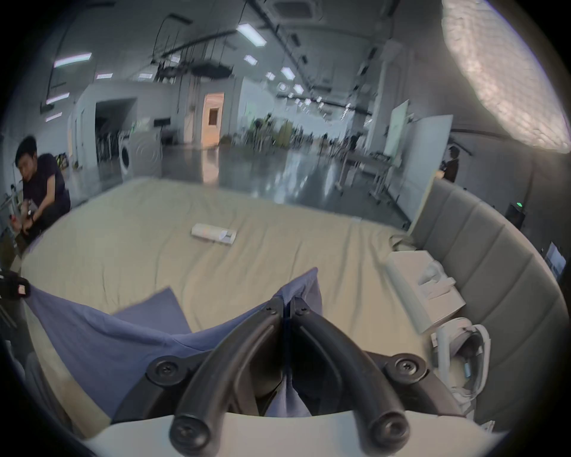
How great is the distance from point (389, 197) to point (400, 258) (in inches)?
135.88

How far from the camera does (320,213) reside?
2.693 ft

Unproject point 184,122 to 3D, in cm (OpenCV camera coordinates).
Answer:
(-417.9, -437.6, 530.1)

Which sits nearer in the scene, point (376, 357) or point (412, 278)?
point (376, 357)

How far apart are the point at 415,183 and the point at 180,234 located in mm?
3178

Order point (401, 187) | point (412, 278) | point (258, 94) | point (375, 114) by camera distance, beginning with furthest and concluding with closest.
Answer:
point (258, 94)
point (375, 114)
point (401, 187)
point (412, 278)

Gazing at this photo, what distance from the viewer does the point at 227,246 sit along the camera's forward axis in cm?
52.0

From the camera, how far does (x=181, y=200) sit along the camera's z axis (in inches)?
28.93

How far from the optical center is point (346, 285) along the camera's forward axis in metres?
0.449

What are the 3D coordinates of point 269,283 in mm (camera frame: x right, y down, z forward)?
(-42, 144, 424)

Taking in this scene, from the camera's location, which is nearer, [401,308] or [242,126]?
[401,308]

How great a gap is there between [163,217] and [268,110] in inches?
266.43

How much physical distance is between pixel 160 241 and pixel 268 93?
23.564 ft

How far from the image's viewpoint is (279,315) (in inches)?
3.29

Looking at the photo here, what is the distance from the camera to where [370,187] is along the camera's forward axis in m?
3.674

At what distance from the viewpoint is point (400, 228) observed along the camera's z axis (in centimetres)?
203.6

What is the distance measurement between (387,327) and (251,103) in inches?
296.06

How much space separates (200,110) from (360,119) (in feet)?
21.551

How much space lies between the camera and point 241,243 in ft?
1.778

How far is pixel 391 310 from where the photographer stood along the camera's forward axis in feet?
1.232

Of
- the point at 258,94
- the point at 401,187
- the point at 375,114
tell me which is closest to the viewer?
the point at 401,187

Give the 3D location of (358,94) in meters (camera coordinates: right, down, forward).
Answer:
(2.850, -5.254, 4.852)
